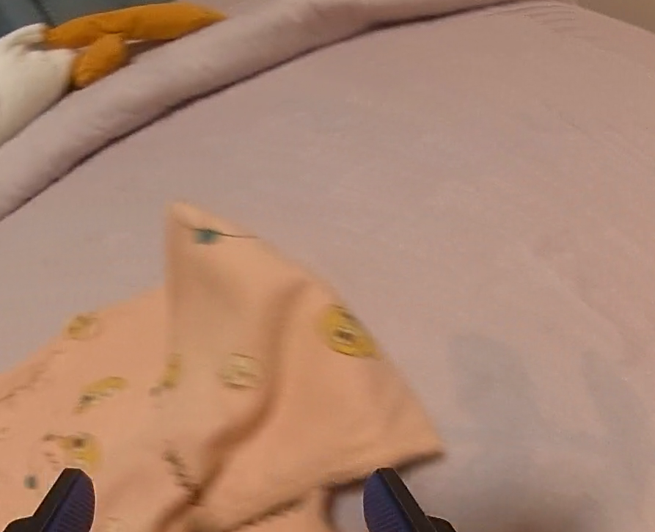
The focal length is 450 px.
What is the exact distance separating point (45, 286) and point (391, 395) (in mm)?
318

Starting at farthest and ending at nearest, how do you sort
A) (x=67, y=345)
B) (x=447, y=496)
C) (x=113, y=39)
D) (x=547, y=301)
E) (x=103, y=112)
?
(x=113, y=39) → (x=103, y=112) → (x=67, y=345) → (x=547, y=301) → (x=447, y=496)

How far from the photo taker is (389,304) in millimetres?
215

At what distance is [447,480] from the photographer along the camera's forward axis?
147 mm

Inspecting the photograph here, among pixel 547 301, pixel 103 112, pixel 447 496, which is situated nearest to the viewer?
pixel 447 496

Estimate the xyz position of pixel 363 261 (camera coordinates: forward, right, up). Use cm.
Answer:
(24.1, 1.9, 0.3)

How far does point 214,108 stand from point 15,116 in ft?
1.143

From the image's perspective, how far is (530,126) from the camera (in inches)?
11.87

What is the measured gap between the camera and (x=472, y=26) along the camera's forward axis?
480 mm

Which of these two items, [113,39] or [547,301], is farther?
[113,39]

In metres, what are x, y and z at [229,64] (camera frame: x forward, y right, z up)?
(0.511, -0.105, 0.250)

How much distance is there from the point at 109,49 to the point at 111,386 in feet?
2.097

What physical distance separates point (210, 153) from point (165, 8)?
44.9 centimetres

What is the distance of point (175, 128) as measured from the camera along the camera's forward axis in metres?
0.483

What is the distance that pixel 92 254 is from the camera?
34.2 cm

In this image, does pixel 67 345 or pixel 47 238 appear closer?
pixel 67 345

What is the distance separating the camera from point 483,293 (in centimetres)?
20.5

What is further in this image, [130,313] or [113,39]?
[113,39]

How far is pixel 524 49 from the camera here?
0.404m

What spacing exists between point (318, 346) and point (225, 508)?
2.81 inches

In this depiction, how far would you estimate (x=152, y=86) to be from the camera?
499mm

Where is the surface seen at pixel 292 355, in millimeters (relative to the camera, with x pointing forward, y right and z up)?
(160, -12, -32)

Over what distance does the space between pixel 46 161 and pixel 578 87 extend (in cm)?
58.9
